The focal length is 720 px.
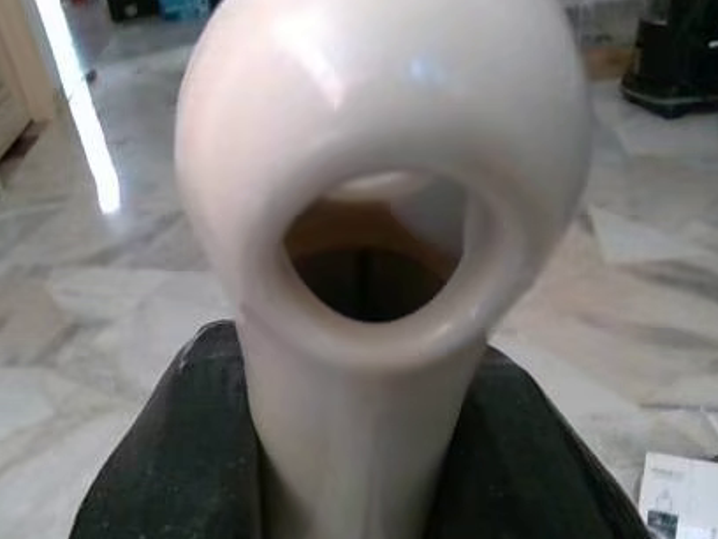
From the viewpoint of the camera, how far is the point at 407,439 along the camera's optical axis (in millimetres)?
66

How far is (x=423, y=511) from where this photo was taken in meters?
0.077

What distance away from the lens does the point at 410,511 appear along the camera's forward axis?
0.075 m

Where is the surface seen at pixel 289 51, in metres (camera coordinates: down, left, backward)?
(-0.022, 0.007, -0.074)

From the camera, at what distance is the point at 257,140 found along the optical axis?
7.7 centimetres

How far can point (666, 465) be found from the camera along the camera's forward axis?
0.969 metres

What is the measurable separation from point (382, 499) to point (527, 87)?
44mm

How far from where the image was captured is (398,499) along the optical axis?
0.237 feet

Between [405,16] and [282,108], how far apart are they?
15 millimetres

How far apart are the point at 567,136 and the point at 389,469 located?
0.041 m

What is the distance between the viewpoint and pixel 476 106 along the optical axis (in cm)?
7.4

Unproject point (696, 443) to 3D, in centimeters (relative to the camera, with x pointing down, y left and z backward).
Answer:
(24.2, -46.5, -104.3)

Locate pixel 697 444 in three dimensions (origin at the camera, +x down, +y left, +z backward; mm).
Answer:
(244, -466, -1039)

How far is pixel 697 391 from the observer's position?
1127 millimetres

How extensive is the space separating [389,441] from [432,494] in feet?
0.049

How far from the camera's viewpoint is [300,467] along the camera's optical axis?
0.068 meters
